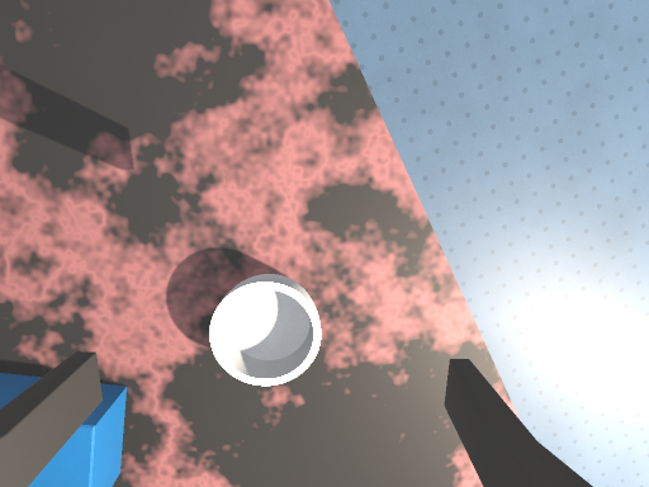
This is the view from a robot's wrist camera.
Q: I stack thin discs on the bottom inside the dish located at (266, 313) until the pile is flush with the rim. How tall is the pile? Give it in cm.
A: 1.6
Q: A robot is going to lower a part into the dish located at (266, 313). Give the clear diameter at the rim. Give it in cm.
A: 4.3
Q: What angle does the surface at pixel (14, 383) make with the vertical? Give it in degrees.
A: 0
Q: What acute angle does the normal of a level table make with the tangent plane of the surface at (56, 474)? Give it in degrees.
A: 90
